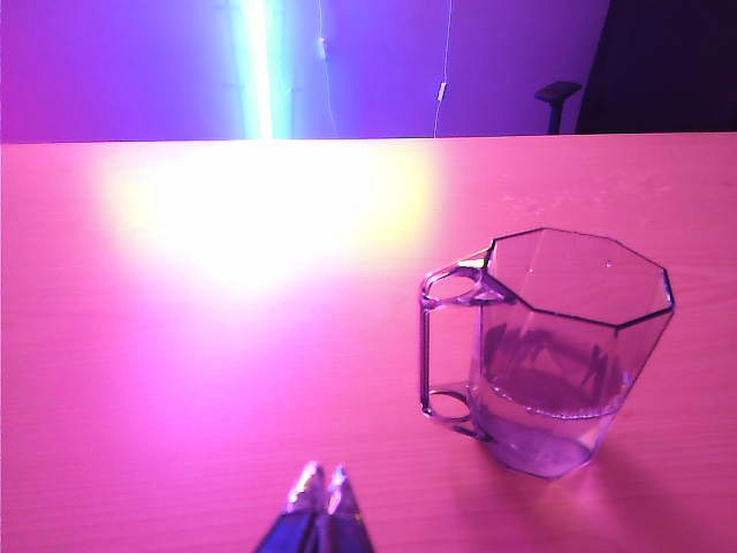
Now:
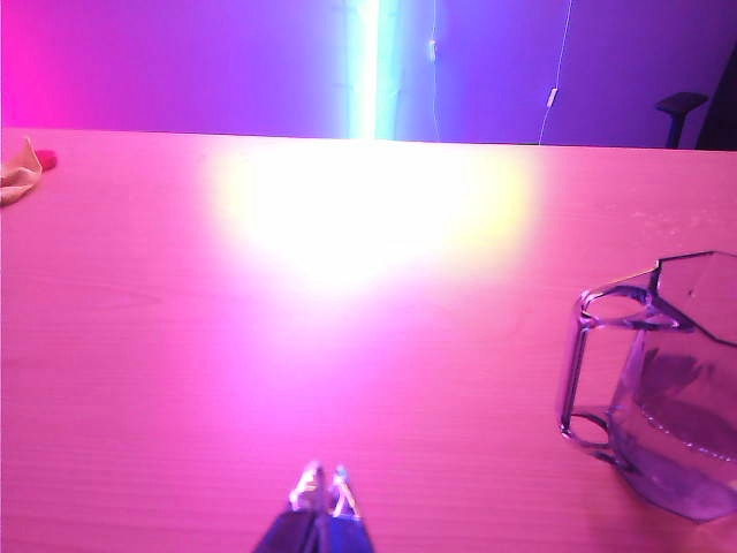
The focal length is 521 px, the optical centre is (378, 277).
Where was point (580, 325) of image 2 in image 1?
[423, 307]
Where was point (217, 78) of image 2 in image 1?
[95, 83]
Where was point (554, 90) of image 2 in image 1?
[443, 84]
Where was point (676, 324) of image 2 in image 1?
[502, 298]
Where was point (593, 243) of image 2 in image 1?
[467, 229]
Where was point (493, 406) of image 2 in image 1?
[367, 394]
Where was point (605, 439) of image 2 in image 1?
[465, 412]
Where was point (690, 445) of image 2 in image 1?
[529, 408]
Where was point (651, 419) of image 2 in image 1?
[497, 389]
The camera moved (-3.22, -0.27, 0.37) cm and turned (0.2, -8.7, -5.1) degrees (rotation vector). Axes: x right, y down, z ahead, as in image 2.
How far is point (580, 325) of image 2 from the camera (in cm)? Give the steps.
Match in image 1: (423, 307)
Lens distortion: small
With the camera's turn undone = (423, 307) rotated by (-0.2, 8.7, 5.1) degrees = (501, 317)
Disparity in x = 501 - 580 = -79 px
Pixels from centre = 501 - 378 = 123 px
Depth = (focal length · move right - pixels from centre · move ahead) / disparity = (521 · (-3.22) - 123 · 0.37) / (-79) = (-1677.62 - 45.51) / (-79) = -1723.13 / (-79) = 21.8 cm
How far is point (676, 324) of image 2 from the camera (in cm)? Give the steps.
Match in image 1: (502, 298)
Lens distortion: small
With the camera's turn undone = (502, 298) rotated by (-0.2, 8.7, 5.1) degrees = (587, 316)
Disparity in x = 587 - 676 = -89 px
Pixels from centre = 587 - 378 = 209 px
Depth = (focal length · move right - pixels from centre · move ahead) / disparity = (521 · (-3.22) - 209 · 0.37) / (-89) = (-1677.62 - 77.33) / (-89) = -1754.95 / (-89) = 19.7 cm
